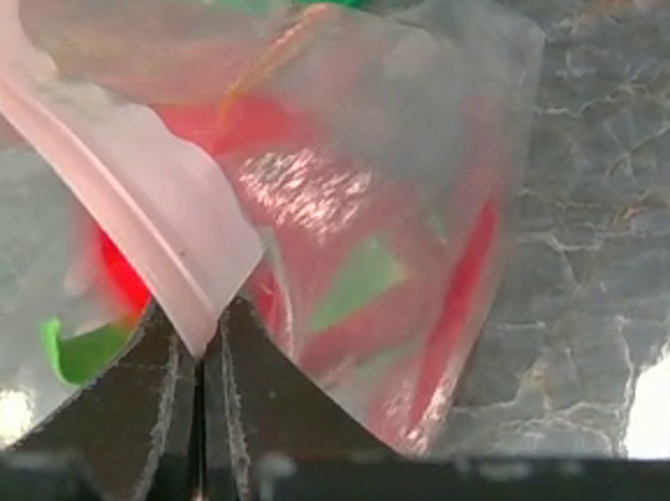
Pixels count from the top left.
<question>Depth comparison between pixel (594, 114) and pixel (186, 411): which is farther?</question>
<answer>Pixel (594, 114).</answer>
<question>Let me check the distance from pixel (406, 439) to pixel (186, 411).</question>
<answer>339mm.</answer>
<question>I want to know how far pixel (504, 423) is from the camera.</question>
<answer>428mm.</answer>
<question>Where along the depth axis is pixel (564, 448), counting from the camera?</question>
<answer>421mm.</answer>
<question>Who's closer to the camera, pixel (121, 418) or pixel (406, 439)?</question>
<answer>Pixel (121, 418).</answer>
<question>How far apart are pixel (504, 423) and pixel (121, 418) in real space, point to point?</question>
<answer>360mm.</answer>
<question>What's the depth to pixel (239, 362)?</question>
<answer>103mm.</answer>
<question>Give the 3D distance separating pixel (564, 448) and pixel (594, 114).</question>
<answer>146mm.</answer>
